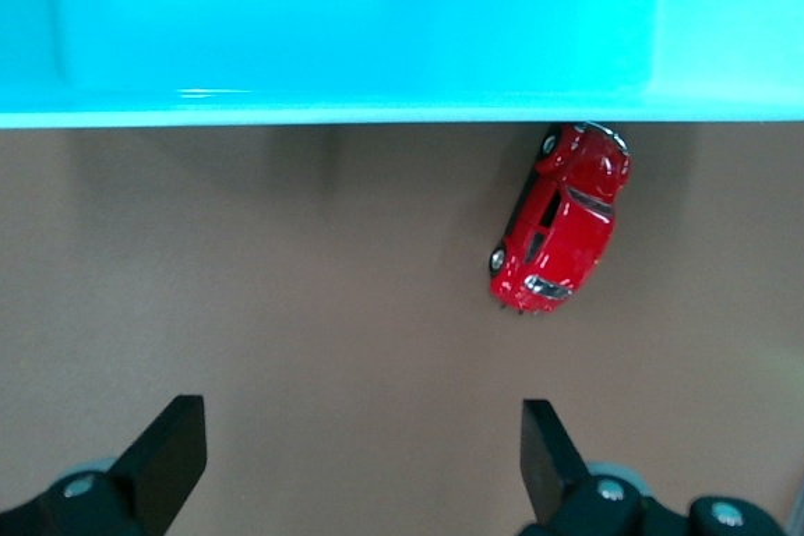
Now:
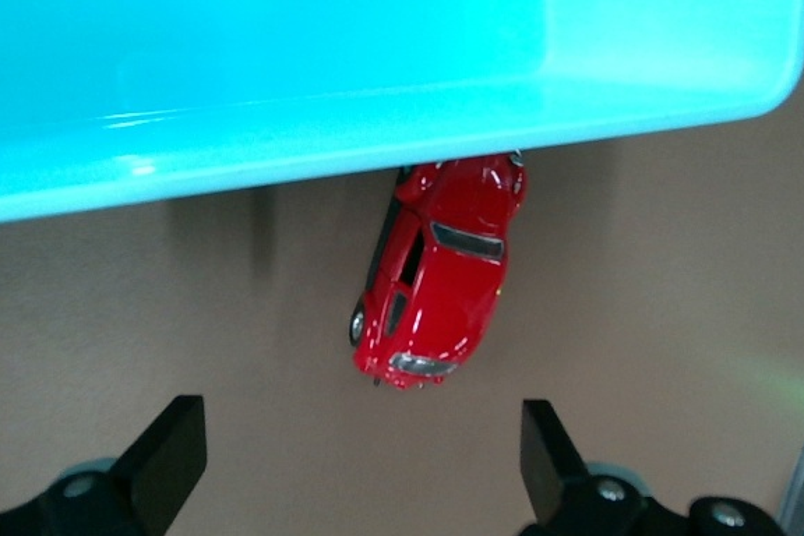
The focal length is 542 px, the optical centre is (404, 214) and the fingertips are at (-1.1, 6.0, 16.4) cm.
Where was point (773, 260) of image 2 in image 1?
out of view
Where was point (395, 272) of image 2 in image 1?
[535, 219]
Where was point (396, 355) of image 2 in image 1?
[530, 277]
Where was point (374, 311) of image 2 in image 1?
[514, 248]
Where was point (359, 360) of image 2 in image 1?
[496, 285]
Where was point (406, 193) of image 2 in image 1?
[544, 167]
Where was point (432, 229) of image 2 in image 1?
[566, 189]
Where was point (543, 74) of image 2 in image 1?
[647, 92]
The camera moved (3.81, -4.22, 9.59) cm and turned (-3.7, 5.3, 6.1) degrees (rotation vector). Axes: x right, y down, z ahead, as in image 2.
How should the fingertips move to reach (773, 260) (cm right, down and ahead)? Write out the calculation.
In image 1: out of view, so can't triangulate
Depth by eye ≈ 28.1 cm
Right of the camera ≈ 19.4 cm
Down from the camera ≈ 2.4 cm
From the fingertips = (right, down, depth) - fingertips = (19.4, 2.4, 28.1) - (-1.1, 6.0, 16.4) = (20.5, -3.6, 11.7) cm
Between the fingers? no
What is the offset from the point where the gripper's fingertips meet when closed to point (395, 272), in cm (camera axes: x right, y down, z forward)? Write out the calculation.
In image 1: (535, 219)
Lens distortion: small
With the camera's turn undone = (535, 219) rotated by (3.7, -5.3, -6.1) degrees = (481, 173)
Disparity in y = 173 - 272 = -99 px
Pixels from centre = 173 - 214 = -41 px
Depth = (focal length · move down - pixels from centre · move ahead) / disparity = (542 · (-4.22) - (-41) · 9.59) / (-99) = (-2287.24 - (-393.19)) / (-99) = -1894.05 / (-99) = 19.1 cm
Right of the camera = (x - centre x) · depth / focal length = (395 - 404) · 19.1 / 542 = -0.3 cm
Down from the camera = (y - centre y) · depth / focal length = (272 - 214) · 19.1 / 542 = 2.0 cm
From the fingertips = (right, down, depth) - fingertips = (-0.3, 2.0, 19.1) - (-1.1, 6.0, 16.4) = (0.8, -4.0, 2.7) cm
Between the fingers? no
